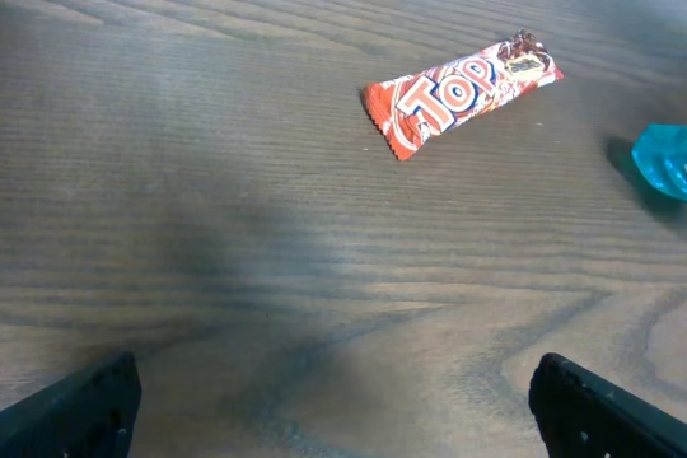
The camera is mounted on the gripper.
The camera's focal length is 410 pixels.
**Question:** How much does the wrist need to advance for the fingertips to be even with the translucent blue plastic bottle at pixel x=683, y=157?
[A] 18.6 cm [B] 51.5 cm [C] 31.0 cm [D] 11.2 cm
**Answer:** [A]

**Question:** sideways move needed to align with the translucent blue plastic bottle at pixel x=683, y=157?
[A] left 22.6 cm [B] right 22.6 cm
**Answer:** [B]

